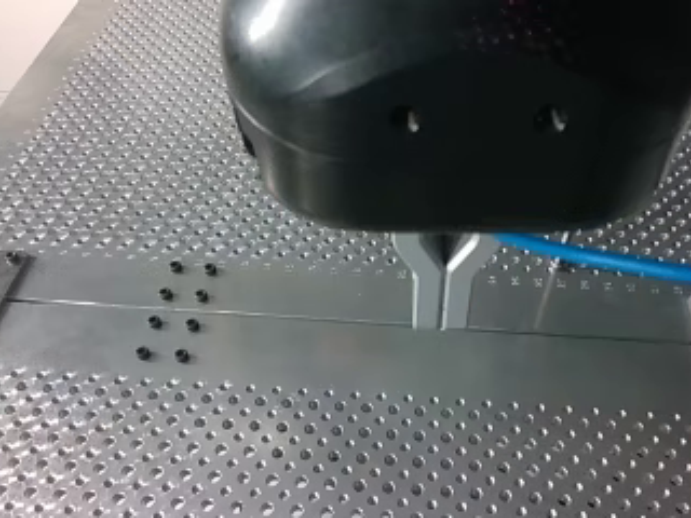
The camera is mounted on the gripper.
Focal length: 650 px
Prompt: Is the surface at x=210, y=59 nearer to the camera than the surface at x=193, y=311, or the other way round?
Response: the surface at x=193, y=311

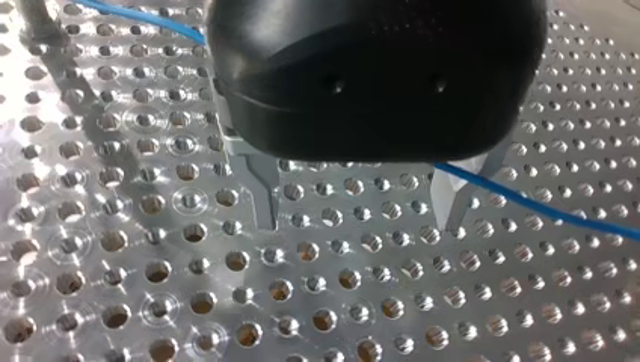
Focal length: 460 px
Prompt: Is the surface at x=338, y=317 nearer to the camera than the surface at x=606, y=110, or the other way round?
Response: the surface at x=338, y=317

